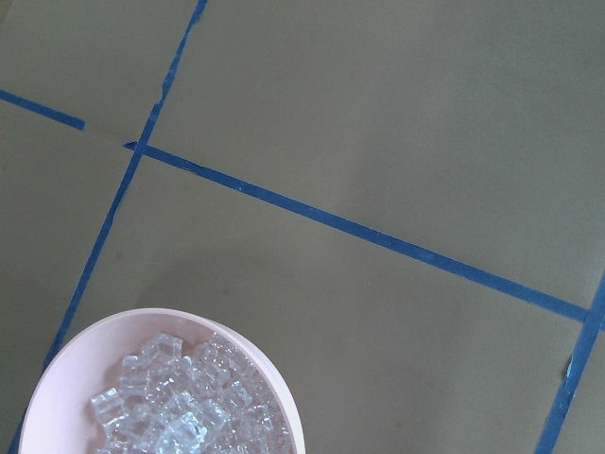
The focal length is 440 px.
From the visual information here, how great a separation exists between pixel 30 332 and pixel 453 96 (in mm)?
443

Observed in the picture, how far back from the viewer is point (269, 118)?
38.9cm

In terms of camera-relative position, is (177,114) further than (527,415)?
Yes

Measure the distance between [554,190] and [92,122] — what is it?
421 mm

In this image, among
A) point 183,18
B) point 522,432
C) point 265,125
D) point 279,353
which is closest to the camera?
point 522,432

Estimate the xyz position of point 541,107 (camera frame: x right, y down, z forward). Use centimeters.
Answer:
(18.1, -9.0, 33.4)

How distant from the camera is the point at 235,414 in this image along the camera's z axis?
315 millimetres

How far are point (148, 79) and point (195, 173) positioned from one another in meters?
0.112

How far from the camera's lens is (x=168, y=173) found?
40.8 centimetres

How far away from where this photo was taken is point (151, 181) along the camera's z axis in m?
0.411

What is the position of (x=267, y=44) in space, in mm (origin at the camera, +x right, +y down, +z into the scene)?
(-33, -165, 399)

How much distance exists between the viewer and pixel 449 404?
1.058ft

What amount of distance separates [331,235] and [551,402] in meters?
0.199

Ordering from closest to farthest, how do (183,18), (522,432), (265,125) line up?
(522,432) → (265,125) → (183,18)

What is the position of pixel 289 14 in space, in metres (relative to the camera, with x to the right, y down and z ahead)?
(-0.013, -0.192, 0.398)

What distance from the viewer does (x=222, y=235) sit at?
386 mm

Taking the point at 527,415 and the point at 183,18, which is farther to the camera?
the point at 183,18

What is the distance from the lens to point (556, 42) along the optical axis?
337mm

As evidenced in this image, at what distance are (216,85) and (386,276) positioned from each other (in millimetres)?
234

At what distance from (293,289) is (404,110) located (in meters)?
0.174

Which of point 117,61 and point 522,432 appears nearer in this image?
point 522,432

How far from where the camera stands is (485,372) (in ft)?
1.047

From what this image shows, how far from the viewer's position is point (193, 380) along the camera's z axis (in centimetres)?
32.9
